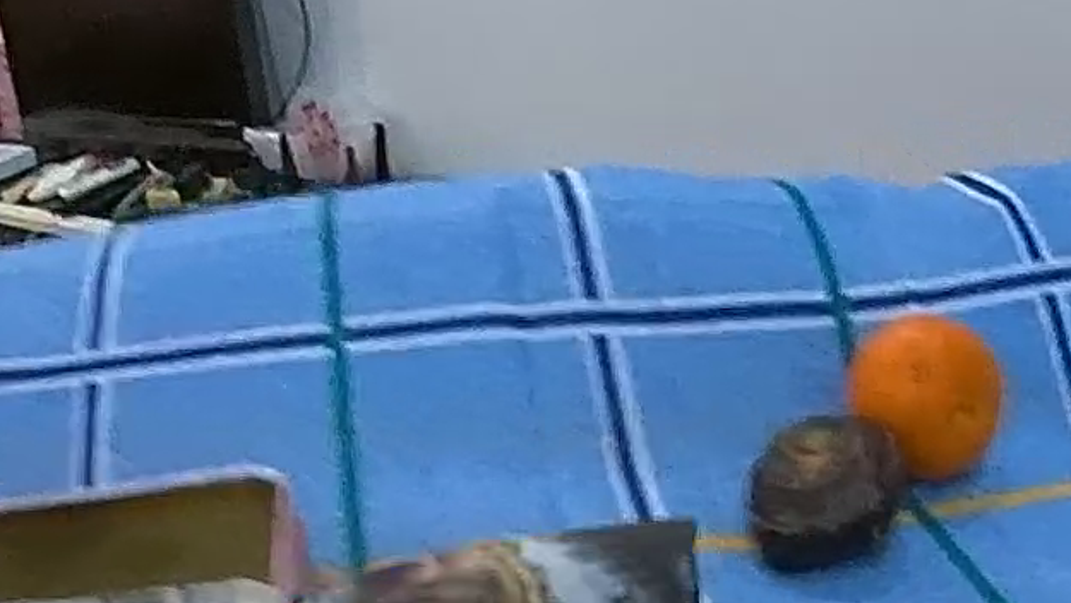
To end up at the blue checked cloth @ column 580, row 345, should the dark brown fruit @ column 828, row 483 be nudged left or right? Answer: left
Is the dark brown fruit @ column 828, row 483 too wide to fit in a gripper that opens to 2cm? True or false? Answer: true
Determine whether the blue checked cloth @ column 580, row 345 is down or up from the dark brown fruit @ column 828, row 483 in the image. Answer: up
